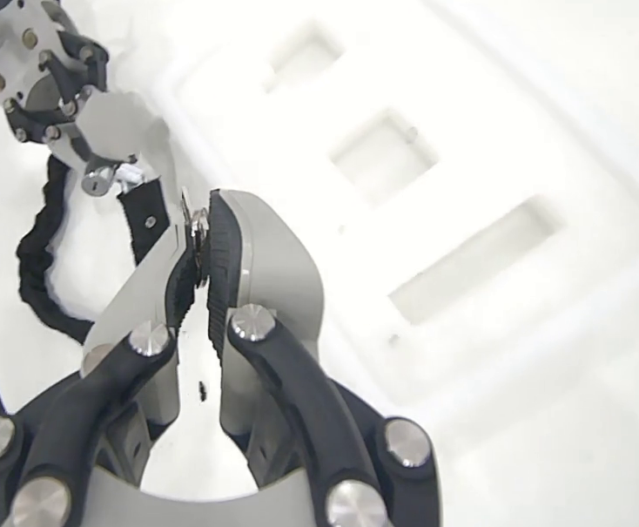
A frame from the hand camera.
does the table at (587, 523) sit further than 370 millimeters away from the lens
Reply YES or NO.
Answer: NO
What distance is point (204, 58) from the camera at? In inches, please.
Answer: The camera is 11.5 inches from point (204, 58).
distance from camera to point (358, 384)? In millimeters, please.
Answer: The depth is 265 millimeters.
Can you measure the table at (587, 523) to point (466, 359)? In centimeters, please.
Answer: 12.4 centimeters
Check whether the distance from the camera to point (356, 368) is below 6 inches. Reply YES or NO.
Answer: NO
